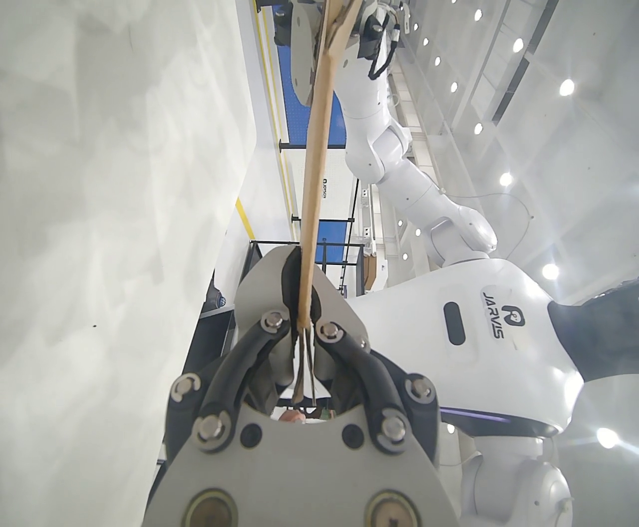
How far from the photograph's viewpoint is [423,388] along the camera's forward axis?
7.1 centimetres

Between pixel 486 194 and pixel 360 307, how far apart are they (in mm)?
5189

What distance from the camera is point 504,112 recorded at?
390.7cm

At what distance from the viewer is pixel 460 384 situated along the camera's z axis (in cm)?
33.7

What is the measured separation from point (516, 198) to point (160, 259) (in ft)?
16.80

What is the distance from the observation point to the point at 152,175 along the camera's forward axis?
248 mm

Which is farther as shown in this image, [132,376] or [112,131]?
[132,376]

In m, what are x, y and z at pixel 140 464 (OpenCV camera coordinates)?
(-0.178, 0.211, 0.238)

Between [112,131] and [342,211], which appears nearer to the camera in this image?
[112,131]

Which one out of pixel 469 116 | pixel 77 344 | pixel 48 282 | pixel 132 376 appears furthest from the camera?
pixel 469 116

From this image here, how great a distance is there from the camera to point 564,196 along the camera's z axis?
300.9 cm

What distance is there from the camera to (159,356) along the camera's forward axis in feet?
0.90

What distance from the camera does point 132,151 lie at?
218 mm

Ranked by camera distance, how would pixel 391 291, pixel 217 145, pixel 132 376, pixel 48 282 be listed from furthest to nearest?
pixel 391 291
pixel 217 145
pixel 132 376
pixel 48 282

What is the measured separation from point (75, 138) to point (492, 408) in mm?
540

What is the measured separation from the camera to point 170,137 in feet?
0.90

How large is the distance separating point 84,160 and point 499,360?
506mm

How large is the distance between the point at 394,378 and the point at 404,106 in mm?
7173

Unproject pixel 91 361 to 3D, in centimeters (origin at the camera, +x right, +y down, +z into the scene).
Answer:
(-17.5, 7.7, 18.5)

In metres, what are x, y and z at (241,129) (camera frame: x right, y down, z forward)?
(-0.137, -0.298, 0.506)

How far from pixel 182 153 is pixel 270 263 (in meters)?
0.27

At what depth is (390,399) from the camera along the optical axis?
0.07 metres
